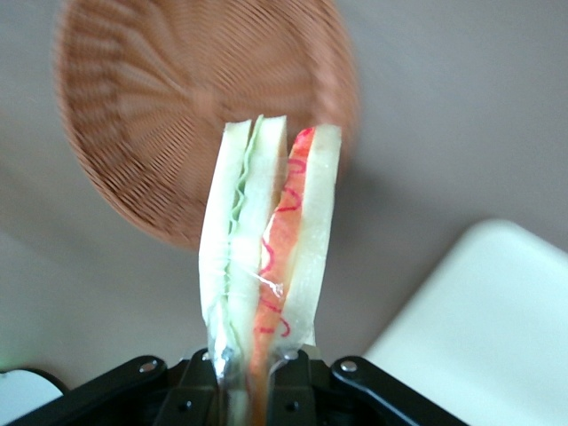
nearer the camera? the reddish-brown wicker basket near column 178, row 106 or the wrapped triangular sandwich near column 267, row 249

The wrapped triangular sandwich

Is it pixel column 171, row 17 or pixel column 281, row 123 that's farther from the camera?

Pixel column 171, row 17

Depth to pixel column 26, row 249, please. (in centimeters) Round it.

49cm

How far are the reddish-brown wicker basket near column 178, row 106 and the wrapped triangular sandwich near column 267, row 249 from each other? (in centimeters) Round it.

29cm

Which is nearer to us in this shot, pixel column 99, row 130 or pixel column 552, row 19?

Pixel column 552, row 19

how far away is pixel column 398, row 353 from the camera in this shot
(in centimeters) Round it.

40cm

Quick one: depth of pixel column 145, row 367? (in centimeters) Round it.

11cm

How far is pixel column 145, row 367 away from pixel column 26, row 249? (in centimeters) Round it.

50cm

